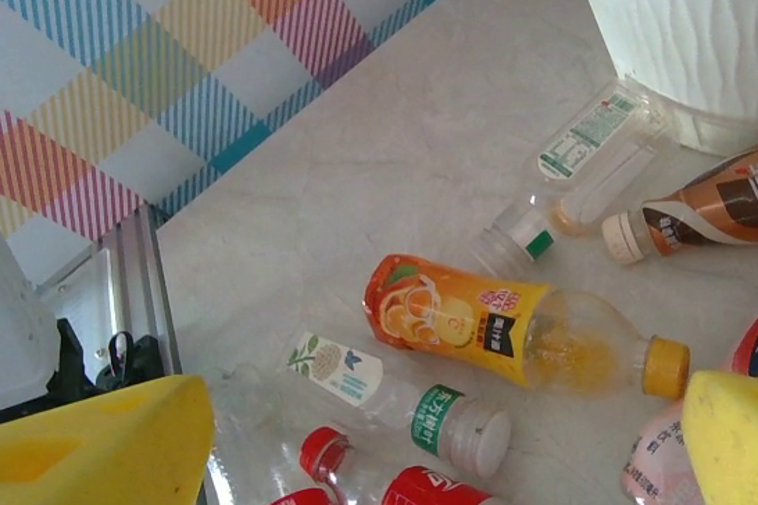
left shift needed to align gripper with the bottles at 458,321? No.
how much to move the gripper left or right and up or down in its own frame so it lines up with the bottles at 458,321 0.4 in to the right; 5.6 in down.
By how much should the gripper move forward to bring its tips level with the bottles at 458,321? 7.7 in.
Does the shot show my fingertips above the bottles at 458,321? No.
